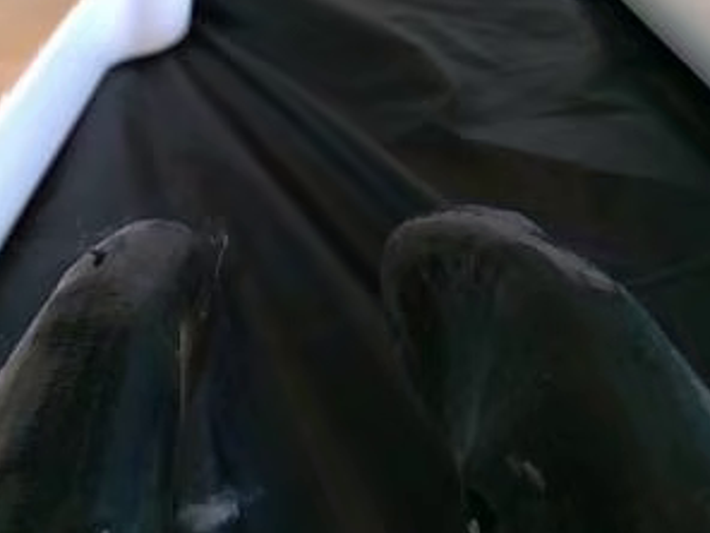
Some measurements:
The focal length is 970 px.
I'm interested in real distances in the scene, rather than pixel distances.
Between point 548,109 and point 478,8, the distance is 3 inches.
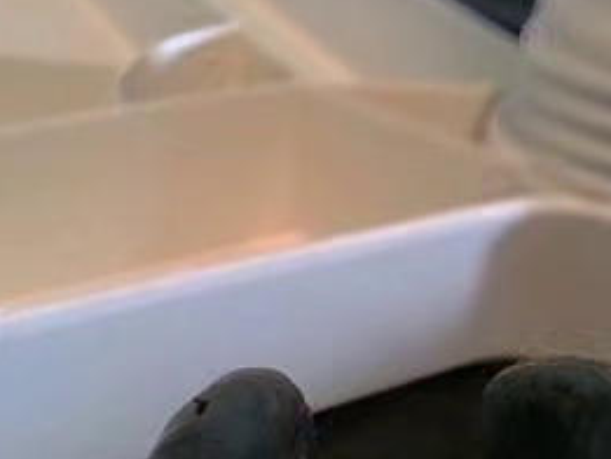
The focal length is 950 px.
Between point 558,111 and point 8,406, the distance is 4 inches.
